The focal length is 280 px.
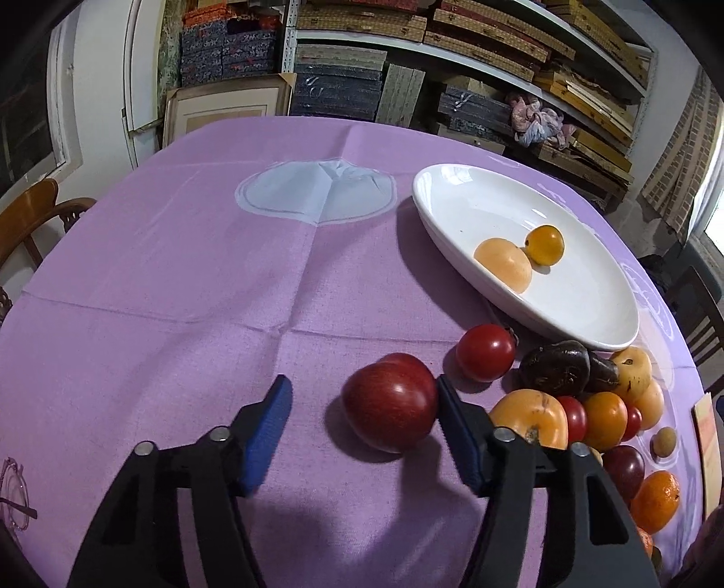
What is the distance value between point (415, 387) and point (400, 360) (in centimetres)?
1.5

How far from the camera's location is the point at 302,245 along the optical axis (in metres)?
0.195

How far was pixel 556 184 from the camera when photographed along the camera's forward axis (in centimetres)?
51.7

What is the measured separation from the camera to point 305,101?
976mm

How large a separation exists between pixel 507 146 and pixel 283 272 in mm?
1383

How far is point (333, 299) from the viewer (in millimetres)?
166

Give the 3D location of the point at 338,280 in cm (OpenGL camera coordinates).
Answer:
(-1.6, 1.8, -17.7)

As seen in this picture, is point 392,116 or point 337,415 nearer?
point 337,415

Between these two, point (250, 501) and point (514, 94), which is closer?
point (250, 501)

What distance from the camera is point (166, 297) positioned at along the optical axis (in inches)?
5.78

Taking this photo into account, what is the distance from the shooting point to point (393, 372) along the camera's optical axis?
0.101 m

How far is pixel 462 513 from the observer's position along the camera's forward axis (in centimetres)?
9.5

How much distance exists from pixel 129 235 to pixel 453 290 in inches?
11.16

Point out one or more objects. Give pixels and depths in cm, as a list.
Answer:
- white oval dish (583, 289): 21.5 cm
- apricot (505, 265): 16.4 cm
- big dark red apple (391, 407): 9.5 cm
- small orange fruit (545, 244): 19.9 cm

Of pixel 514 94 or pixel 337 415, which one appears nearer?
pixel 337 415

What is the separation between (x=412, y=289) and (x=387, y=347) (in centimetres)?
5.0

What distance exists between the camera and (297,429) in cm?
11.4

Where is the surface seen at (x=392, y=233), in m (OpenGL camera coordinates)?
(0.023, 0.061, -0.220)
